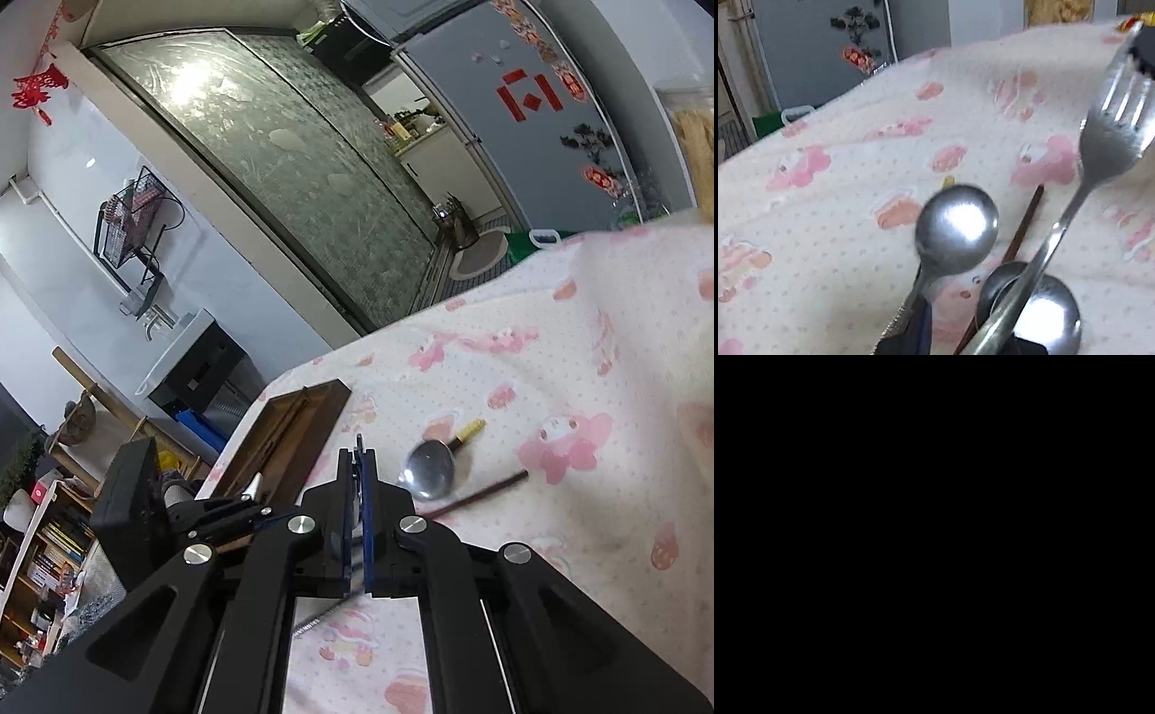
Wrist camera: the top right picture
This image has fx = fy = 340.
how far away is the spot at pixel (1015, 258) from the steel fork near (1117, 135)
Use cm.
Around 9.4 centimetres
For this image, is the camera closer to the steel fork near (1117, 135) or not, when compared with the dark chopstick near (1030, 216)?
Yes
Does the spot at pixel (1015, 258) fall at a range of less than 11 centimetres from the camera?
No
